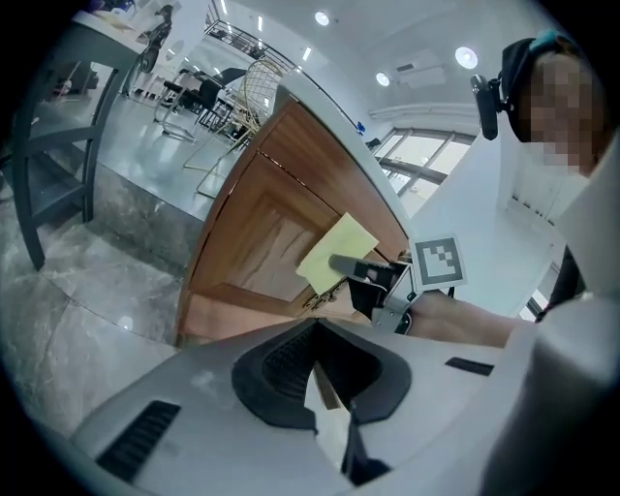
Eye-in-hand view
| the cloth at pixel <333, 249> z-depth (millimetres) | 246 |
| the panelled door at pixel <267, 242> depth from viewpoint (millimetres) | 227 |
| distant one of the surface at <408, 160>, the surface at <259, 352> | surface at <408, 160> |
